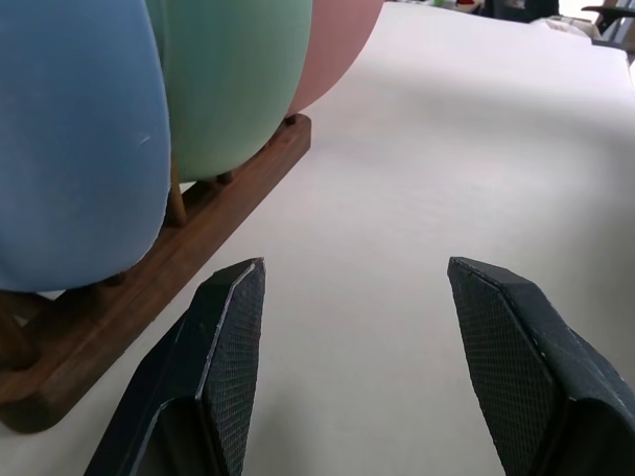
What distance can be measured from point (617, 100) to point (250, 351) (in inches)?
18.12

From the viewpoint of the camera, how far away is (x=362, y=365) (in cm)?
15.2

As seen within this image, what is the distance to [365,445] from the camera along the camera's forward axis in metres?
0.13

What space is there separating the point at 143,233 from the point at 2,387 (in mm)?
62

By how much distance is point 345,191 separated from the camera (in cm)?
23.8

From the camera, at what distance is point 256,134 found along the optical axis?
0.16 meters

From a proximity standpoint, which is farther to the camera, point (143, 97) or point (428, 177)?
point (428, 177)

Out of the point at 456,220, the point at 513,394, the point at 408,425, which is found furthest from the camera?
the point at 456,220

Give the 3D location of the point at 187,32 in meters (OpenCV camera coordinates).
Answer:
(-0.034, -0.055, 0.108)

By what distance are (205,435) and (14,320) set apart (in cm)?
8.6

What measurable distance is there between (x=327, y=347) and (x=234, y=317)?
0.293ft

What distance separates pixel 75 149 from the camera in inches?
3.19

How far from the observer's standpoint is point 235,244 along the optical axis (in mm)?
200

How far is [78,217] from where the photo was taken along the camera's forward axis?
0.09 metres

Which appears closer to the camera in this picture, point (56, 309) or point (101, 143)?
point (101, 143)

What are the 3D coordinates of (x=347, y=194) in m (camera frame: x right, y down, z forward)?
(0.017, -0.025, 0.236)

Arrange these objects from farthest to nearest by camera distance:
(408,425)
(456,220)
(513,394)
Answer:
(456,220)
(408,425)
(513,394)

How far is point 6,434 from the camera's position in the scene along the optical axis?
0.13 meters

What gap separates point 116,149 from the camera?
0.09m

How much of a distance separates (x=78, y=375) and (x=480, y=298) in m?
0.12

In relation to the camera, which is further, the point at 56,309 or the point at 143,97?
the point at 56,309

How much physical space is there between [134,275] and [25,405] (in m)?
0.05

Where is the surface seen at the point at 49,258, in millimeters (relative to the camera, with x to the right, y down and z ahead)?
(-63, 5, 96)
